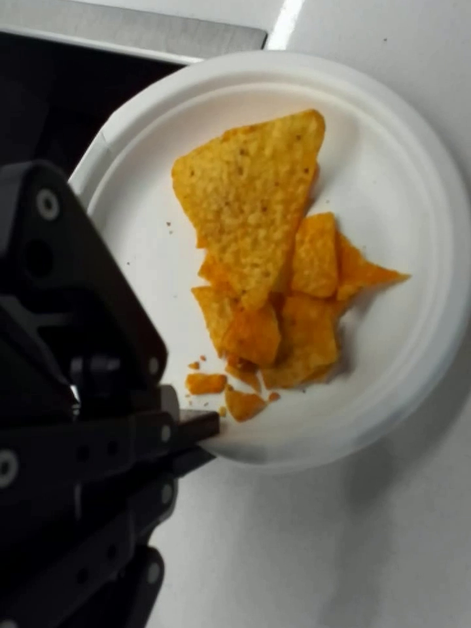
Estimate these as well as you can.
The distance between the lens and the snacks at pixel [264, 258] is 167 millimeters.
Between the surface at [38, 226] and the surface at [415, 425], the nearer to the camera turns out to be the surface at [38, 226].
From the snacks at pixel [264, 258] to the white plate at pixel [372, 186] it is 44 millimeters.
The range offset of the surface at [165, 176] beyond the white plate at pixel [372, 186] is 27 millimeters.
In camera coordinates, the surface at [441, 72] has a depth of 168 millimeters.
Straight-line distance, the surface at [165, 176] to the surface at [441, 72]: 104 millimeters.
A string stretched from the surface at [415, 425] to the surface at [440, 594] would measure 52 millimeters.
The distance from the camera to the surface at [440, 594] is 143 millimeters.
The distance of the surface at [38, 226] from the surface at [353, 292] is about 108 millimeters.
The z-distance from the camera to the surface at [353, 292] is 163 millimeters.
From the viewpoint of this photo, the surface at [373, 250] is 164 millimeters away.
